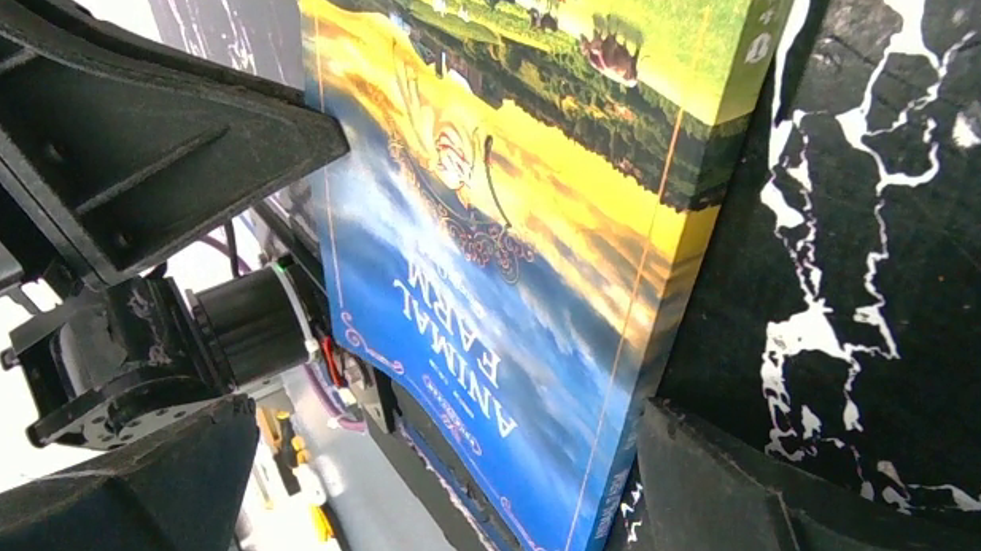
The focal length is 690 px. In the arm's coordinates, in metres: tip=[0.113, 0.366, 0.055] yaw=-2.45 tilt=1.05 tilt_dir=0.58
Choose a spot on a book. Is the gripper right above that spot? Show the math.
Book: at (535, 72)
Where the gripper would land: (561, 356)
Error right in the picture ≈ -0.016 m
Error up in the picture ≈ 0.062 m
Picture right, in the arm's axes = (cos(yaw), sin(yaw)) = (cos(-2.45), sin(-2.45)) = (-0.770, -0.638)
Picture up, in the arm's axes = (-sin(yaw), cos(yaw)) = (0.638, -0.770)
Move = error right × picture right + error up × picture up = -0.016 × (-0.770, -0.638) + 0.062 × (0.638, -0.770) = (0.052, -0.038) m
Target = tip + move = (0.113, 0.366) + (0.052, -0.038) = (0.165, 0.328) m
Distance to move = √(0.052² + (-0.038)²) = 0.064 m
Lined up (within 0.02 m)? 0.064 ≥ 0.02, so no
